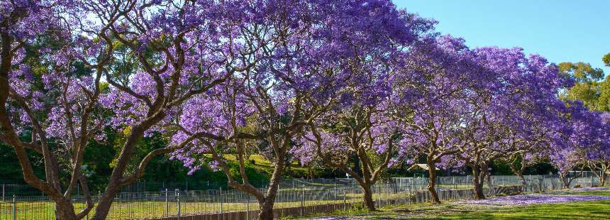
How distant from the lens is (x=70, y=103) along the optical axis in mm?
14797

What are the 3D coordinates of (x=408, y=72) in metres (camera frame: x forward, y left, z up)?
(17.25, -3.07, 1.12)

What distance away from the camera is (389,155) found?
22031 millimetres

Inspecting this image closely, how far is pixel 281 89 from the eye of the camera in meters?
14.3

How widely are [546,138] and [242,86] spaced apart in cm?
1644

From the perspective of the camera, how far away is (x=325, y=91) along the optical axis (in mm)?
13484

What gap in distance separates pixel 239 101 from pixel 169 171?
23.5 metres

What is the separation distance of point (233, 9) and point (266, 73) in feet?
6.04

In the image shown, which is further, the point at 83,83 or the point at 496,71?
the point at 496,71

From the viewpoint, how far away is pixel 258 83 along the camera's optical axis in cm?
1372

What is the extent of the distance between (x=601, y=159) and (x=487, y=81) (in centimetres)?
2743

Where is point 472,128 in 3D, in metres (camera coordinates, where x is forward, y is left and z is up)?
(24.38, -6.97, -0.75)

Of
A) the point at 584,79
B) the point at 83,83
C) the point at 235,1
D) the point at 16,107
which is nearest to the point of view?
the point at 235,1

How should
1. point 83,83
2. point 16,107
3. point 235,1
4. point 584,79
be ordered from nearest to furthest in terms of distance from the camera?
point 235,1 → point 83,83 → point 16,107 → point 584,79

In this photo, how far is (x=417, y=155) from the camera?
28266 mm

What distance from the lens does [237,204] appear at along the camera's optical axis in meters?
19.2

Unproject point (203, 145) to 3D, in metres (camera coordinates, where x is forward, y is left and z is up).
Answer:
(17.47, 3.02, -1.07)

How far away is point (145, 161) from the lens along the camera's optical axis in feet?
40.6

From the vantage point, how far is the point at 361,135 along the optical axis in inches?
840

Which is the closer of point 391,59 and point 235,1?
point 235,1

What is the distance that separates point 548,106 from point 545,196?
11605 millimetres

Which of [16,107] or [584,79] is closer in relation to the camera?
[16,107]

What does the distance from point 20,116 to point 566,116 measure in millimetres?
24225
